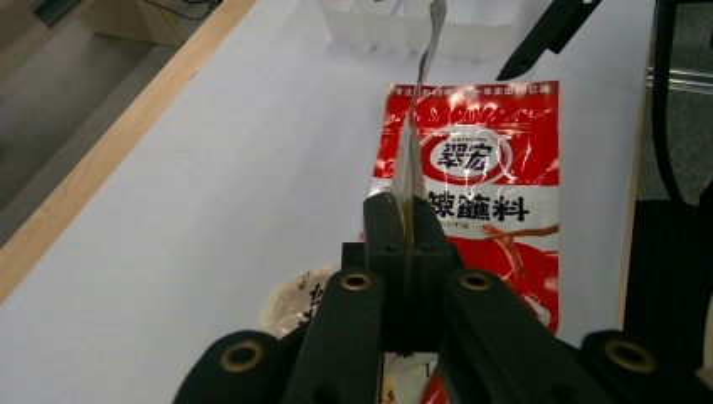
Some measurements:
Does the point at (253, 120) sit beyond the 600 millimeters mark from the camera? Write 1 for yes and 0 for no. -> 0
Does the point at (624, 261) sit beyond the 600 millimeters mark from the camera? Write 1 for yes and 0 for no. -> 0
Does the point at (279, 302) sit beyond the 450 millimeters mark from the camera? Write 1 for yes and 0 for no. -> 0
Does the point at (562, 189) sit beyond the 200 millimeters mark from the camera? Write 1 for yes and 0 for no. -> 1
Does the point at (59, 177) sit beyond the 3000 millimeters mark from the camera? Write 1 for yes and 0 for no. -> 0
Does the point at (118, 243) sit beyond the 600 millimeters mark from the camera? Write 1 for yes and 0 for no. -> 0
